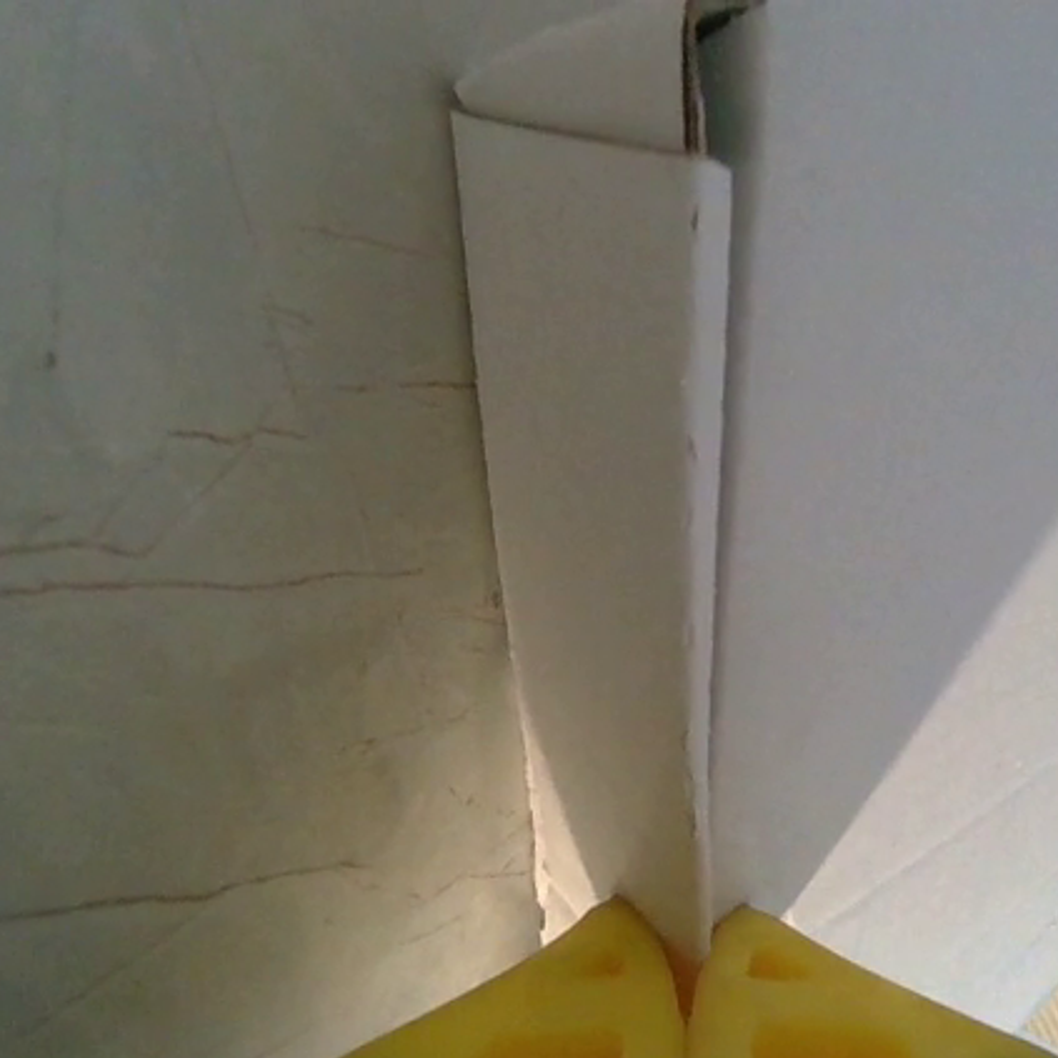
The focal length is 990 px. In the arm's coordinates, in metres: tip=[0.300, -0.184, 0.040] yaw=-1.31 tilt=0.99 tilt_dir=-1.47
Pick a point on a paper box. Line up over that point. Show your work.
Paper box: pixel (959, 361)
Where the gripper would land: (541, 894)
Offset right in the picture ≈ 0.027 m
Offset up in the picture ≈ 0.054 m
Picture right, in the arm's axes = (cos(yaw), sin(yaw)) = (cos(-1.31), sin(-1.31)) = (0.258, -0.966)
Picture up, in the arm's axes = (-sin(yaw), cos(yaw)) = (0.966, 0.258)
Move = offset right × picture right + offset up × picture up = 0.027 × (0.258, -0.966) + 0.054 × (0.966, 0.258) = (0.059, -0.012) m
New position = tip + move = (0.300, -0.184) + (0.059, -0.012) = (0.359, -0.196) m
Length of the move = √(0.059² + (-0.012)²) = 0.060 m
Lined up to begin with (within 0.02 m)? 0.060 ≥ 0.02, so no
